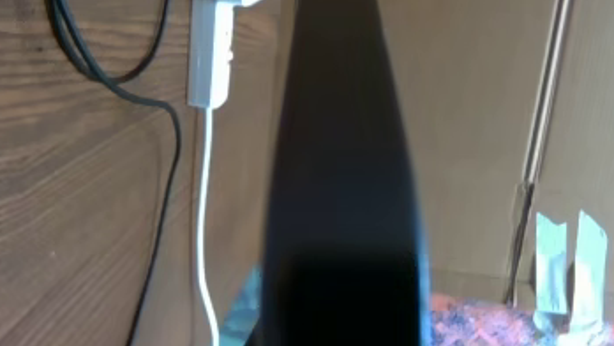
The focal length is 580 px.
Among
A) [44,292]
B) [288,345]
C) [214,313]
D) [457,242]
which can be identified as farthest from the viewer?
[457,242]

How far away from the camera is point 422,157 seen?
37.23 inches

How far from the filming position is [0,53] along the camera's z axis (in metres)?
0.282

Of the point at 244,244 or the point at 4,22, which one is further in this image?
the point at 244,244

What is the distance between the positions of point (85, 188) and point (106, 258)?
74 millimetres

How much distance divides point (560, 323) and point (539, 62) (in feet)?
1.474

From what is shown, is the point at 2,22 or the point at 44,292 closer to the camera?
the point at 2,22

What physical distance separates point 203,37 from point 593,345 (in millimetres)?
853

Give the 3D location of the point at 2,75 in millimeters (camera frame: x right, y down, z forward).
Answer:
(-150, -49, 286)

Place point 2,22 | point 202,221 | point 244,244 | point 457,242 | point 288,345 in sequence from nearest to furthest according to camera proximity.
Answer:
1. point 288,345
2. point 2,22
3. point 202,221
4. point 244,244
5. point 457,242

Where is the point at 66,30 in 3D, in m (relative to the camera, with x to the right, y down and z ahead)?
(-0.139, -0.083, 0.333)

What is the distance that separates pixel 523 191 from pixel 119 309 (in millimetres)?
686

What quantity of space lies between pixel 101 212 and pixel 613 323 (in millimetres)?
892

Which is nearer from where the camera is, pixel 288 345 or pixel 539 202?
pixel 288 345

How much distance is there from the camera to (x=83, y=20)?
347 millimetres

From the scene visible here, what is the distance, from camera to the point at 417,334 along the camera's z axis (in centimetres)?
6.7

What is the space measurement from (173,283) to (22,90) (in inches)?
13.05

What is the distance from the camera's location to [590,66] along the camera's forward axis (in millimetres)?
865

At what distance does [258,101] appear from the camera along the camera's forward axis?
0.832 meters

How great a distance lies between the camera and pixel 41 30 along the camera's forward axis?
1.015 ft

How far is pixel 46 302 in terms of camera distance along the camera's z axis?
0.367 meters

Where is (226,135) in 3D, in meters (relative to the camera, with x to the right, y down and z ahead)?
(-0.096, -0.047, 0.700)

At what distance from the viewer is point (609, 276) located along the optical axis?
0.945 meters
